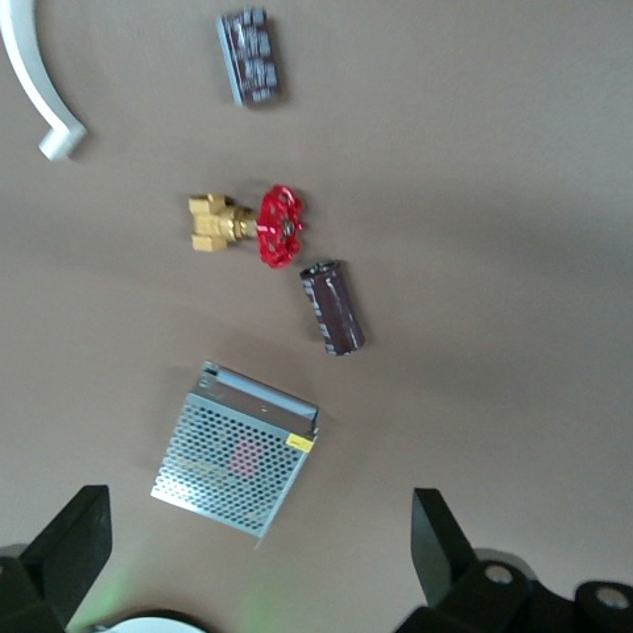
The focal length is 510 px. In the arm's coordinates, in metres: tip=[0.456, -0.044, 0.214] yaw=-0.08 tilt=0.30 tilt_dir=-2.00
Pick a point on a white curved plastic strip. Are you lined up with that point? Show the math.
White curved plastic strip: pixel (17, 23)
Going straight down, the gripper lands at: (307, 305)
Error right in the picture: about -0.172 m
Error up in the picture: about 0.177 m
Picture right, in the arm's axes = (cos(yaw), sin(yaw)) = (cos(-0.08), sin(-0.08)) = (0.997, -0.080)
Picture up, in the arm's axes = (-sin(yaw), cos(yaw)) = (0.080, 0.997)
Move = error right * picture right + error up * picture up = -0.172 * (0.997, -0.080) + 0.177 * (0.080, 0.997) = (-0.157, 0.190) m
New position = tip + move = (0.456, -0.044) + (-0.157, 0.190) = (0.299, 0.146) m
Distance to move = sqrt((-0.157)^2 + 0.190^2) = 0.246 m
Lined up (within 0.02 m)? 0.246 >= 0.02, so no
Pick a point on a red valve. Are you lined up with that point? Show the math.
Red valve: pixel (278, 224)
Going straight down, the gripper lands at: (307, 305)
Error right in the picture: about -0.016 m
Error up in the picture: about 0.059 m
Picture right, in the arm's axes = (cos(yaw), sin(yaw)) = (cos(-0.08), sin(-0.08)) = (0.997, -0.080)
Picture up, in the arm's axes = (-sin(yaw), cos(yaw)) = (0.080, 0.997)
Move = error right * picture right + error up * picture up = -0.016 * (0.997, -0.080) + 0.059 * (0.080, 0.997) = (-0.011, 0.060) m
New position = tip + move = (0.456, -0.044) + (-0.011, 0.060) = (0.445, 0.016) m
Distance to move = sqrt((-0.011)^2 + 0.060^2) = 0.061 m
Lined up (within 0.02 m)? 0.061 >= 0.02, so no
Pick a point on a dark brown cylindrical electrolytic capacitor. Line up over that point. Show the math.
Dark brown cylindrical electrolytic capacitor: pixel (325, 286)
Going straight down, the gripper lands at: (307, 305)
Error right in the picture: about 0.012 m
Error up in the picture: about 0.015 m
Picture right, in the arm's axes = (cos(yaw), sin(yaw)) = (cos(-0.08), sin(-0.08)) = (0.997, -0.080)
Picture up, in the arm's axes = (-sin(yaw), cos(yaw)) = (0.080, 0.997)
Move = error right * picture right + error up * picture up = 0.012 * (0.997, -0.080) + 0.015 * (0.080, 0.997) = (0.013, 0.014) m
New position = tip + move = (0.456, -0.044) + (0.013, 0.014) = (0.469, -0.030) m
Distance to move = sqrt(0.013^2 + 0.014^2) = 0.019 m
Already lined up (within 0.02 m)? 0.019 < 0.02, so yes
